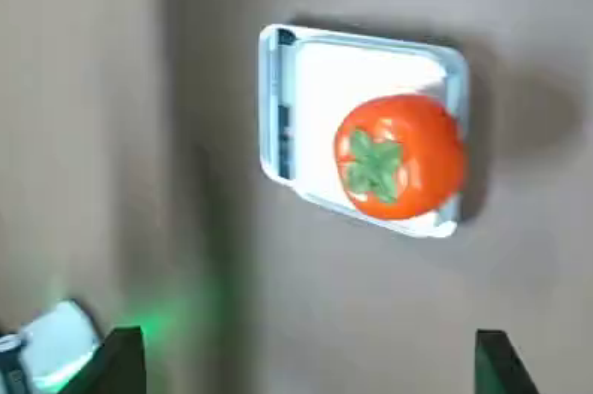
[request] my fingertips and the orange-red tomato seen at 398,157: how far apart?
[reply] 0.202m
[request] if the hand moves 0.1m straight ahead, does it still fall short of the small silver scale seen at 344,84
Write 1 for yes and 0 for no.
[reply] 1
[request] What's the lateral misalignment of the small silver scale seen at 344,84 relative to the jaws?
[reply] right by 0.006m
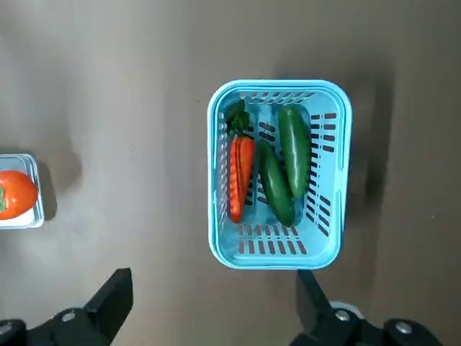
[request] my fingertips and the basket seen at 274,252: how far apart?
[reply] 0.312m
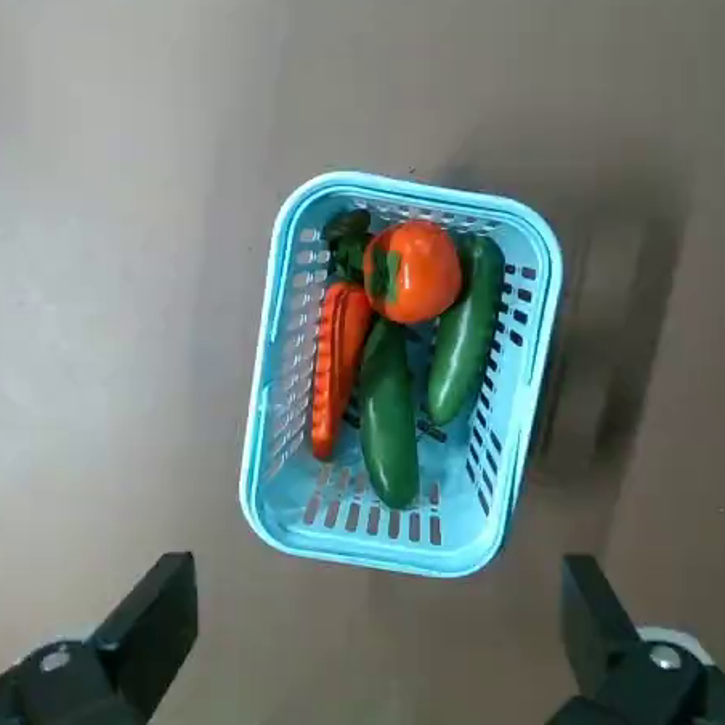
[request] my fingertips and the shopping basket seen at 273,483: how far apart?
[reply] 0.355m
